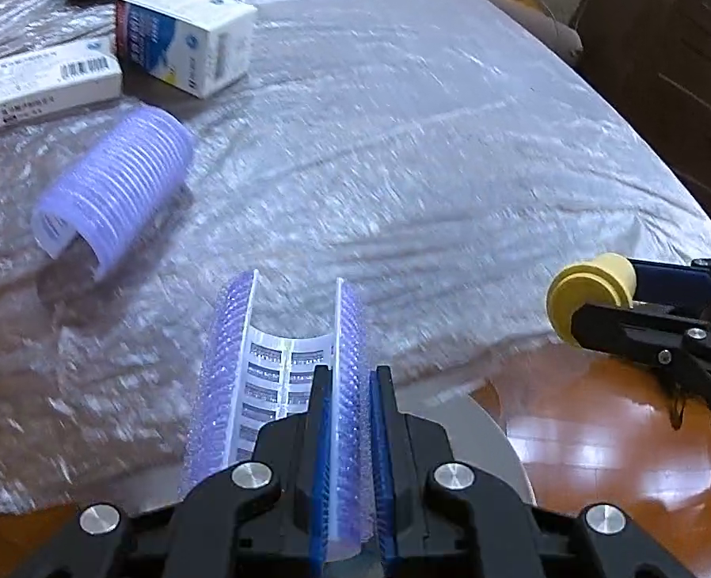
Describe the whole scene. A black gripper holds the edge of an open, curved purple piece in front of a surface covered with shiny, wrinkled plastic sheeting. A similar ridged purple piece and some small boxes rest on the sheeting at the left, while a yellow round item is held by another black mechanism at the right. A glossy reddish-brown floor and a dark piece of furniture are also visible.
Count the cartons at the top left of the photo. There are two cartons.
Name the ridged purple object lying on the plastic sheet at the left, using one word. Roller
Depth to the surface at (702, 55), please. Close to 81.7 cm.
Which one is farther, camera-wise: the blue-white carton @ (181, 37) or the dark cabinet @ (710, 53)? The more distant is the dark cabinet.
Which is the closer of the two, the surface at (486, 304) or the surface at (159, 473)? That would be the surface at (159, 473).
